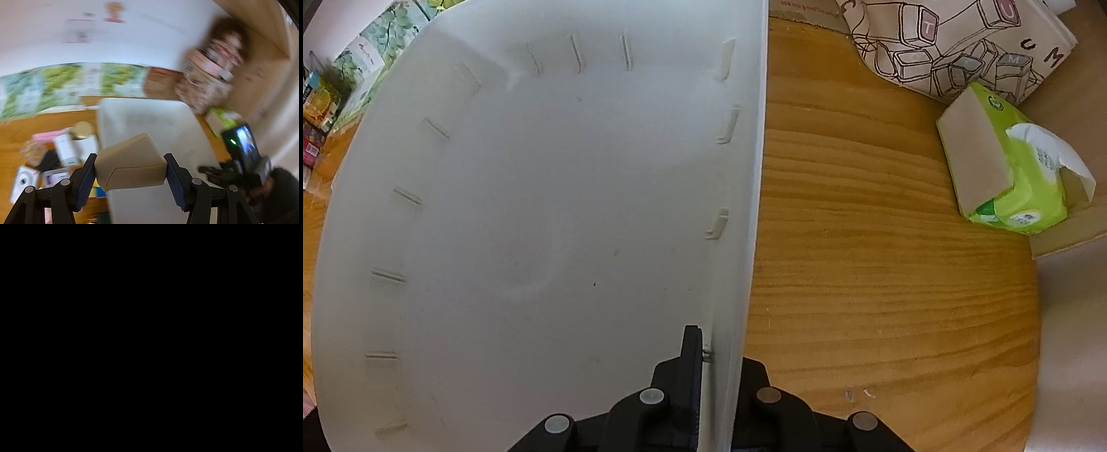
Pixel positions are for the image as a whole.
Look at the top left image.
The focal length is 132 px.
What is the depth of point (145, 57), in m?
0.391
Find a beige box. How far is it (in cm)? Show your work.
Pixel: (129, 167)
Edges: (94, 166), (163, 157)
Apparent span = √((163 - 94)² + (166 - 157)²) = 70 px
Real span ≈ 5.6 cm
Depth = focal length · real span / apparent span = 132 · 5.6 / 70 = 10.6 cm
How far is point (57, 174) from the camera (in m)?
0.213
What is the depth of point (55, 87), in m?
0.374
